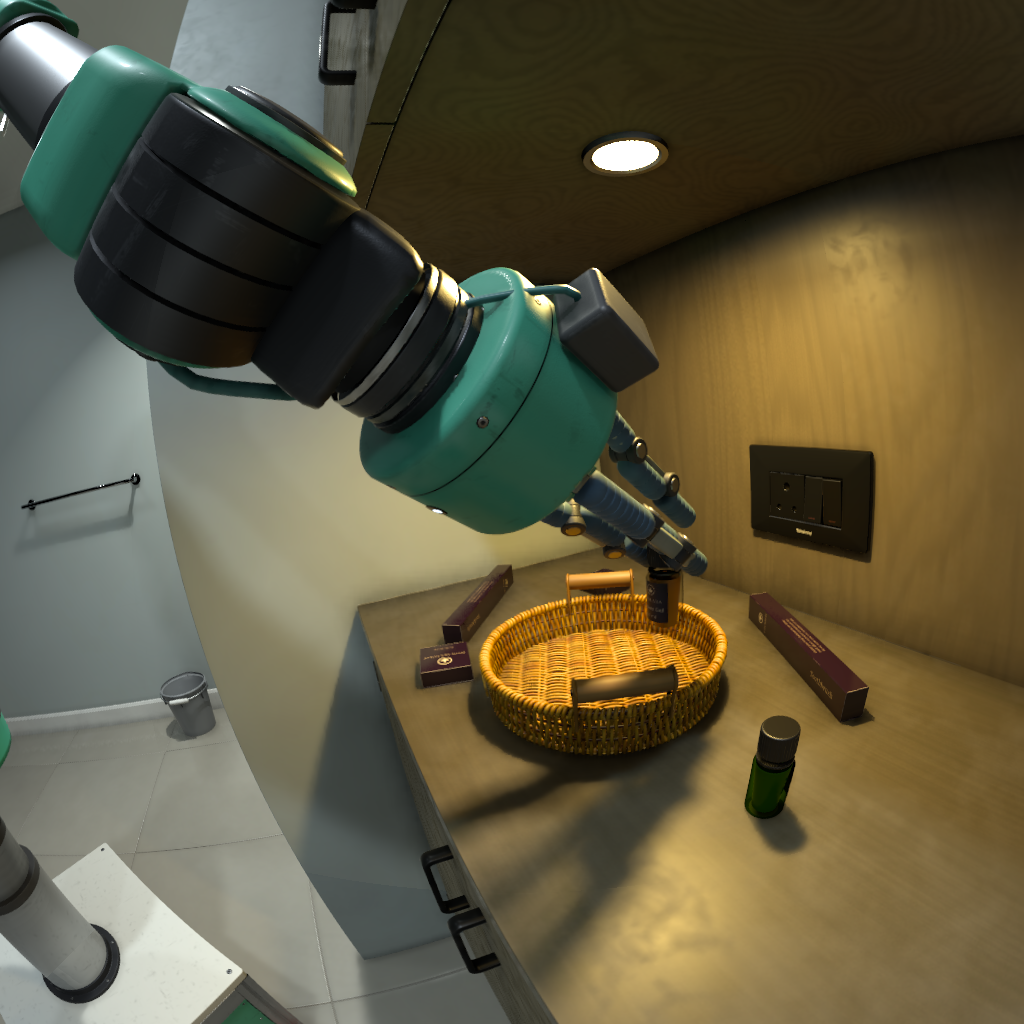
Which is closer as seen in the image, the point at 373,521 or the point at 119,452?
the point at 373,521

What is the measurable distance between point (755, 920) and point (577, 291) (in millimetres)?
282

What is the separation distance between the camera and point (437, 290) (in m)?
0.149

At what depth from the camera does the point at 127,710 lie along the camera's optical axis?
1.611 m

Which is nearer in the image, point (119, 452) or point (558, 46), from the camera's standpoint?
point (558, 46)

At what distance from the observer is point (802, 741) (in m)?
0.264

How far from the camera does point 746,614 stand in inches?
18.44

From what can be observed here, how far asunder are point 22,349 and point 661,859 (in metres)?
2.577

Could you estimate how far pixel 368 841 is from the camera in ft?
2.252

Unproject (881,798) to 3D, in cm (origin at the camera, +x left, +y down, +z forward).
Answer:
(-21.8, 16.9, 19.1)

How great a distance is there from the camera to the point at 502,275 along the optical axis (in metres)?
0.169

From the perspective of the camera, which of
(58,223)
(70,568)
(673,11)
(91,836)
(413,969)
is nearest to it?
(58,223)

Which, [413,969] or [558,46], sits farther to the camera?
[413,969]

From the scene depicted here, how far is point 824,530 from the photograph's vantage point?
40.0cm

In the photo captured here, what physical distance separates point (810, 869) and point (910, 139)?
484mm

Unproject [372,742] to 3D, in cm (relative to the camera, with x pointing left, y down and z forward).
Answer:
(21.5, 35.6, 66.9)

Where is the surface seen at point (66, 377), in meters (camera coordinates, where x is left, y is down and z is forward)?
(1.865, -0.563, 1.365)

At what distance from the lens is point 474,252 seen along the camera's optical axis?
0.508 meters

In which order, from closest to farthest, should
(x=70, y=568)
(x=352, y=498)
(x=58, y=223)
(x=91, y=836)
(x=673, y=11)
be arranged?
(x=58, y=223)
(x=673, y=11)
(x=352, y=498)
(x=91, y=836)
(x=70, y=568)

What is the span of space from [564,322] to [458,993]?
1.167m

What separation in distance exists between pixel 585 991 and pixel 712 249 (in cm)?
62.5

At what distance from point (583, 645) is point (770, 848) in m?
0.275

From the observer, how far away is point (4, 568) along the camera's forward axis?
1304mm
